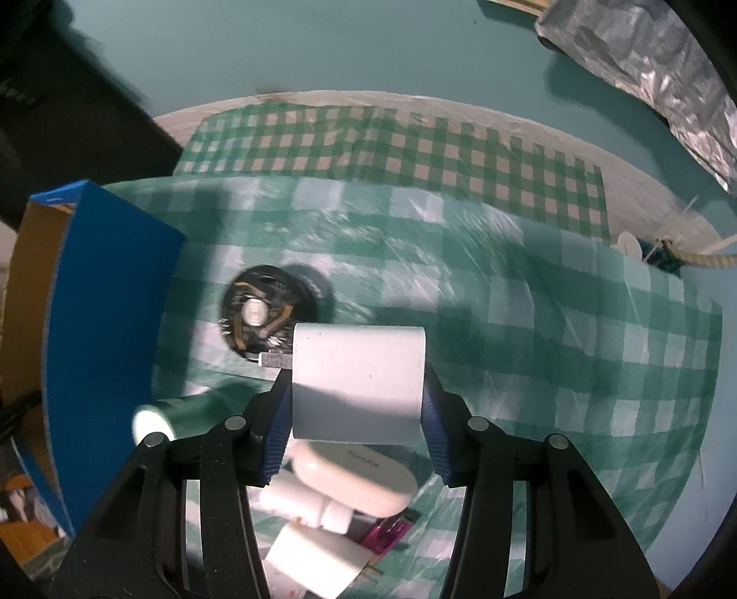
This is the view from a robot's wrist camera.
1. How wide is the white charger block at (357,379) where the fingers would close on it (millimeters)?
47 mm.
